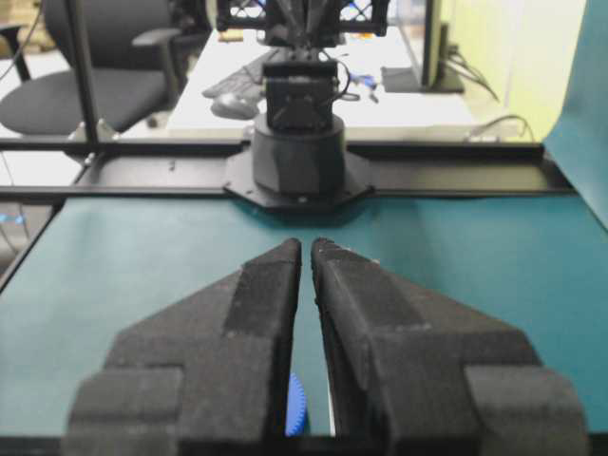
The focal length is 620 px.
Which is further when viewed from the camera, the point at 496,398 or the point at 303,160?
the point at 303,160

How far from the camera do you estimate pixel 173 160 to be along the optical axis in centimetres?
93.0

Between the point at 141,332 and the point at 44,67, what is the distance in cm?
385.4

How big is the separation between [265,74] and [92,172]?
32.5 centimetres

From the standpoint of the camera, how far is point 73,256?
70.1 centimetres

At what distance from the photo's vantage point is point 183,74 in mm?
2019

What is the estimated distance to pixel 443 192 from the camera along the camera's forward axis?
83.4 cm

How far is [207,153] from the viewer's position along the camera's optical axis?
940 mm

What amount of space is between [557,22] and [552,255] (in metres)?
0.622

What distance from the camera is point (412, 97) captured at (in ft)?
4.112

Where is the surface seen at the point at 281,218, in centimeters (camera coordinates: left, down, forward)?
(2.3, -2.2, 77.0)

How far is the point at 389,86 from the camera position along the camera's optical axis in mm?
1294

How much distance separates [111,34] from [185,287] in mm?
1698

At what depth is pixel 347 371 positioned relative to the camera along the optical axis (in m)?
0.124

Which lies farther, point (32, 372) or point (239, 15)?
point (239, 15)

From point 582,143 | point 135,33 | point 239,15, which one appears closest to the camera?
point 239,15

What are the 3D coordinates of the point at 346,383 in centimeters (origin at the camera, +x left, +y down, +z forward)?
(-0.9, 2.9, 12.3)

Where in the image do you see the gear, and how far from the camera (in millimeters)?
[297,403], 478 millimeters
